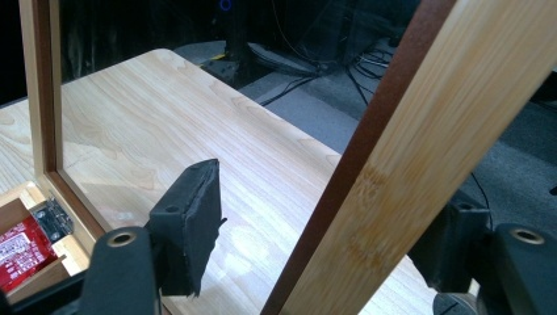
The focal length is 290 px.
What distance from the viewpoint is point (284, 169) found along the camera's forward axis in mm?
331

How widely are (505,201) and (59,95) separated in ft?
4.66

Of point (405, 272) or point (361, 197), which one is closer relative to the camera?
point (361, 197)

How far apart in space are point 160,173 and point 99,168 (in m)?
0.07

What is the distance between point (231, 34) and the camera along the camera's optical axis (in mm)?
1436

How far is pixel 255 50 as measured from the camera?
1.54 metres

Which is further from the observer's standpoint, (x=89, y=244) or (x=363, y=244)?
(x=89, y=244)

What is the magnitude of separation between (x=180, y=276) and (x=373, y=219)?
1.96 inches

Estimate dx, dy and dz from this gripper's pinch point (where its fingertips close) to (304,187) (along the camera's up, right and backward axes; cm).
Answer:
(-2.6, 2.0, -20.5)

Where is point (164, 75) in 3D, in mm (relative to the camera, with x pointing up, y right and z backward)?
(127, -175, -442)

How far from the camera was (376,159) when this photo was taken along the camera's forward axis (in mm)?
63

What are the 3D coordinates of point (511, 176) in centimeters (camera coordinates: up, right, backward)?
(-8.2, 99.6, -120.8)

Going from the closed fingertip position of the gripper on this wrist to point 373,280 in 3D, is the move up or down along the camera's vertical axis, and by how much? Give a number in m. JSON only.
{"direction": "down", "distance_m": 0.025}

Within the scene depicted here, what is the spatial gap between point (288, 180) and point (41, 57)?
0.762 ft

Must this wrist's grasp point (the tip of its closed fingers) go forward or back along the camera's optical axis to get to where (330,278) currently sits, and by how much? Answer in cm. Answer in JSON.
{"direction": "back", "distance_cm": 3.5}

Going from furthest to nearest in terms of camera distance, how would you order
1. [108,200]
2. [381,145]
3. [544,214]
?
[544,214] → [108,200] → [381,145]

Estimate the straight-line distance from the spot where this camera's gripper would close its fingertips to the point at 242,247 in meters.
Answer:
0.18

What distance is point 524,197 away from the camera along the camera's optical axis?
3.744 feet

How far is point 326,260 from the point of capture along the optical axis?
7.6cm

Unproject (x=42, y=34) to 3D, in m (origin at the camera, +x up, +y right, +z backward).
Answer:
(0.068, -0.131, -0.158)

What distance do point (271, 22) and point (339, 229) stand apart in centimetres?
157.1

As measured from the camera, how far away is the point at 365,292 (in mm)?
74

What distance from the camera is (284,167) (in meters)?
0.33

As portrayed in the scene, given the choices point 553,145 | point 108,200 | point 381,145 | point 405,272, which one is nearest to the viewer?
point 381,145

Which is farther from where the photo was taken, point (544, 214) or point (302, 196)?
point (544, 214)

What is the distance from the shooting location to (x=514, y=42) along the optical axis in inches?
1.80
